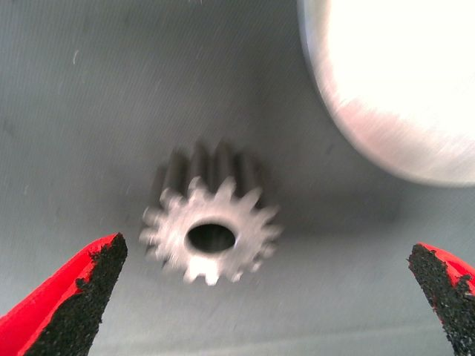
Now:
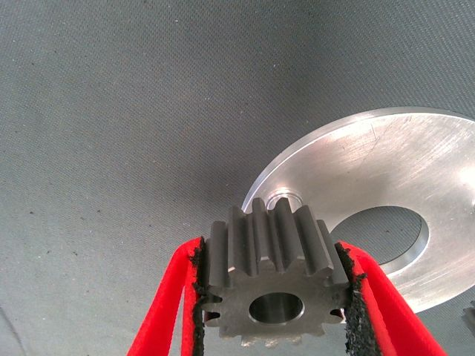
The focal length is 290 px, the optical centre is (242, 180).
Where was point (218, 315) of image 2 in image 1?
on the gripper
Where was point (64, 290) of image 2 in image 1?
[25, 223]
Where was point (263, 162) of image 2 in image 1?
moved
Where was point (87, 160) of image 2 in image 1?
out of view
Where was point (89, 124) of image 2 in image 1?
out of view
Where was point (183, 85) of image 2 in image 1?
out of view
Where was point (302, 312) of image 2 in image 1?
on the gripper
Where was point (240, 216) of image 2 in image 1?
on the gripper
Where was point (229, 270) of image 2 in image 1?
on the gripper
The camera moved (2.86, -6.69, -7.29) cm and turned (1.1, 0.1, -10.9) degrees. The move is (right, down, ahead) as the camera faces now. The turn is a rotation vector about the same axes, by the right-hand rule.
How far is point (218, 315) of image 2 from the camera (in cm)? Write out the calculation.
Same point in image 1: it moves with the camera, so can't triangulate
Depth ≈ 7.9 cm
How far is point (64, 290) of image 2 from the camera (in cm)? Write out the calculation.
Same point in image 1: (25, 223)
Lens distortion: small
With the camera's turn undone = (25, 223) rotated by (-1.1, -0.1, 10.9) degrees = (19, 187)
Disparity in y = 187 - 290 = -103 px
Pixels from centre = 187 - 180 = 7 px
Depth = (focal length × move down - pixels from centre × move ahead) / disparity = (290 × (-6.69) - 7 × (-7.29)) / (-103) = (-1940.1 - (-51.03)) / (-103) = -1889.07 / (-103) = 18.3 cm
